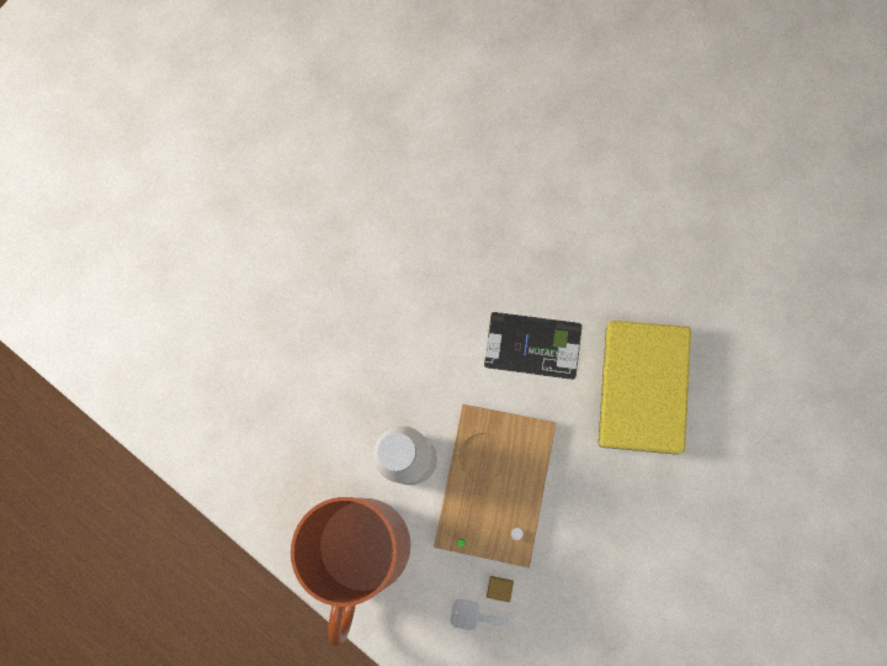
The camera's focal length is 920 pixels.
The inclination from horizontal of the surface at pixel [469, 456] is 0 degrees.
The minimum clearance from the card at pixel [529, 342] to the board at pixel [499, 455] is 1.5 inches.
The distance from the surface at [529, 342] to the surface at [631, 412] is 4.5 inches.
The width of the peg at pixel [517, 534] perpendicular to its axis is 0.4 inches.
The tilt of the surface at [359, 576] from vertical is 90 degrees.
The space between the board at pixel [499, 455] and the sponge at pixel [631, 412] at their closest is 1.6 inches.
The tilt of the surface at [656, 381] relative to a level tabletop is 0 degrees.
